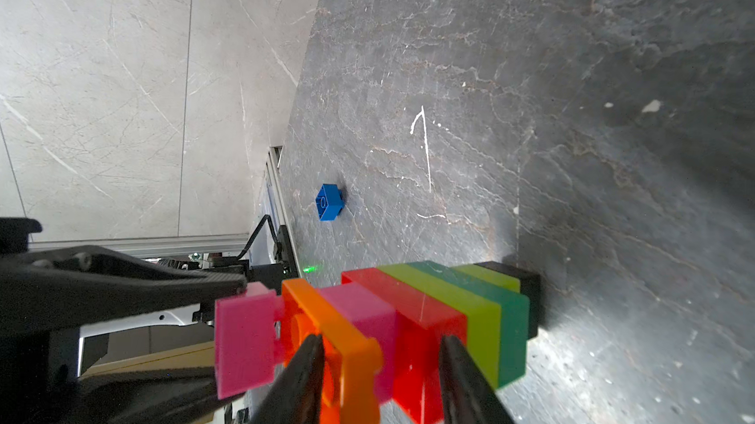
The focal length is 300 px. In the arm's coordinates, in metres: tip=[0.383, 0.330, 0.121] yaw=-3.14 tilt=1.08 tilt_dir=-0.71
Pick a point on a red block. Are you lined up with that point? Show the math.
Red block: pixel (435, 315)
Where the gripper would land if lowered vertically: (388, 348)
Error right in the image ≈ -0.007 m, after correcting for the viewing angle (in raw pixels, the point is right of the landing spot)
Error up in the image ≈ 0.003 m
Image right, in the arm's axes = (cos(yaw), sin(yaw)) = (cos(-3.14), sin(-3.14)) = (-1.000, -0.002)
Image up, in the arm's axes = (-sin(yaw), cos(yaw)) = (0.002, -1.000)
Move = error right · image right + error up · image up = -0.007 · (-1.000, -0.002) + 0.003 · (0.002, -1.000) = (0.007, -0.003) m
Target = tip + move = (0.383, 0.330) + (0.007, -0.003) = (0.390, 0.327) m
Distance to move = √(0.007² + (-0.003)²) = 0.008 m
Lined up (within 0.02 m)? 0.008 < 0.02, so yes
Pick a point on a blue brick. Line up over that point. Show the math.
Blue brick: pixel (329, 202)
Where the gripper would land if lowered vertically: (388, 348)
Error right in the image ≈ -0.252 m
Error up in the image ≈ 0.062 m
Image right, in the arm's axes = (cos(yaw), sin(yaw)) = (cos(-3.14), sin(-3.14)) = (-1.000, -0.002)
Image up, in the arm's axes = (-sin(yaw), cos(yaw)) = (0.002, -1.000)
Move = error right · image right + error up · image up = -0.252 · (-1.000, -0.002) + 0.062 · (0.002, -1.000) = (0.252, -0.061) m
Target = tip + move = (0.383, 0.330) + (0.252, -0.061) = (0.635, 0.269) m
Distance to move = √(0.252² + (-0.061)²) = 0.259 m
Lined up already (within 0.02 m)? 0.259 ≥ 0.02, so no
